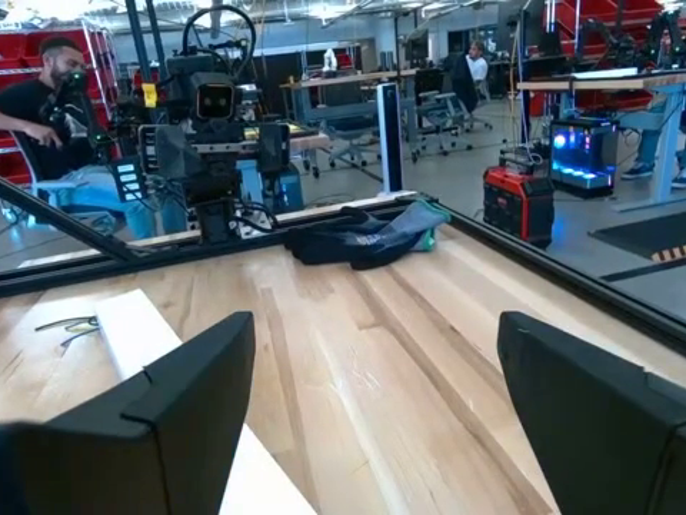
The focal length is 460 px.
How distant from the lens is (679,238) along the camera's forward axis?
7.792 ft

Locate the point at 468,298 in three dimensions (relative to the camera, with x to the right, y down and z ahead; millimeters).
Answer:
(130, 42, 483)

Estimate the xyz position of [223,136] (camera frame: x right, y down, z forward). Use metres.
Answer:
(-0.151, -0.153, 0.584)

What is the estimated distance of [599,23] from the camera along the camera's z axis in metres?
3.117

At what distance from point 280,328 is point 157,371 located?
16.16 inches

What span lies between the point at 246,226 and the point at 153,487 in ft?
2.301

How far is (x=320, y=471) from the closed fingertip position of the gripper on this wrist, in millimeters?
213

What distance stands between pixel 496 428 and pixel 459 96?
4125 millimetres

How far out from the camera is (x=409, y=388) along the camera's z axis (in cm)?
35.5

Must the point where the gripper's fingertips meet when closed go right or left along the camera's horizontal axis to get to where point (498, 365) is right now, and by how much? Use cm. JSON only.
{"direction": "right", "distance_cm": 11.2}

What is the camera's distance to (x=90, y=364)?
45.8 centimetres

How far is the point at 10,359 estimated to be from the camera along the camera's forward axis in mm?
490

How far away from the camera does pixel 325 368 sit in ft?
1.297

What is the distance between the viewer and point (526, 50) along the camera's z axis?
3274 millimetres

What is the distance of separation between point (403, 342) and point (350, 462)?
14.8 centimetres

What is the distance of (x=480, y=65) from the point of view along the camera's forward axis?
12.883 ft

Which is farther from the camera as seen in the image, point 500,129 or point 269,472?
point 500,129

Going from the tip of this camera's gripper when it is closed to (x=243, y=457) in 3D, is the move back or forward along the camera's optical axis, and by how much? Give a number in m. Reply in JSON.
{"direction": "forward", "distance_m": 0.141}

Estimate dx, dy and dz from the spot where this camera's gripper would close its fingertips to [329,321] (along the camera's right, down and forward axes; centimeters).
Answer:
(-2.4, 4.7, 36.9)

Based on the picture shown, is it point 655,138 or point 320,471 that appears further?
point 655,138

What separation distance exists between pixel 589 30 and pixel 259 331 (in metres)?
3.650

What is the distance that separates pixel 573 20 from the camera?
3.214 meters

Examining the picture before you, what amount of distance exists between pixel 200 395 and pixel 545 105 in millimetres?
3945

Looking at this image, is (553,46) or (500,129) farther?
(500,129)

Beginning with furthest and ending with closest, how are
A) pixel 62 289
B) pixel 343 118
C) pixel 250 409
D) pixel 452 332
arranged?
1. pixel 343 118
2. pixel 62 289
3. pixel 452 332
4. pixel 250 409

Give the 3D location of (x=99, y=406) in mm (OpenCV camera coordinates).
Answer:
(-32, 20, 61)

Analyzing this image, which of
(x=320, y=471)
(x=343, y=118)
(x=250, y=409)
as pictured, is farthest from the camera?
(x=343, y=118)
